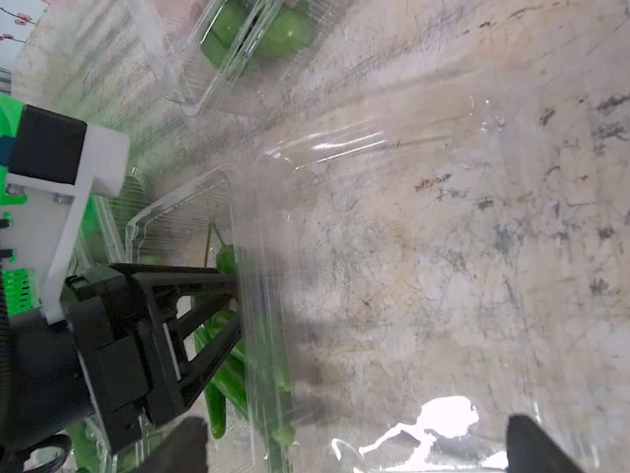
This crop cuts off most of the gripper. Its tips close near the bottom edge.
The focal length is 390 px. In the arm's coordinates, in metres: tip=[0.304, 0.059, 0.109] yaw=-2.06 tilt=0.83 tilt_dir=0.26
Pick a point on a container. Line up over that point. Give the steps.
Container: pixel (229, 47)
Spot straight below the gripper: (494, 364)
Gap right in the picture ≈ -0.148 m
Gap up in the picture ≈ 0.168 m
Picture right, in the arm's axes = (cos(yaw), sin(yaw)) = (cos(-2.06), sin(-2.06)) = (-0.470, -0.883)
Picture up, in the arm's axes = (-sin(yaw), cos(yaw)) = (0.883, -0.470)
Move = gap right · picture right + gap up · picture up = -0.148 · (-0.470, -0.883) + 0.168 · (0.883, -0.470) = (0.218, 0.052) m
Goal = tip + move = (0.304, 0.059) + (0.218, 0.052) = (0.522, 0.111) m
Distance to move = √(0.218² + 0.052²) = 0.224 m
Lined up before the move (within 0.02 m)? 0.224 ≥ 0.02, so no
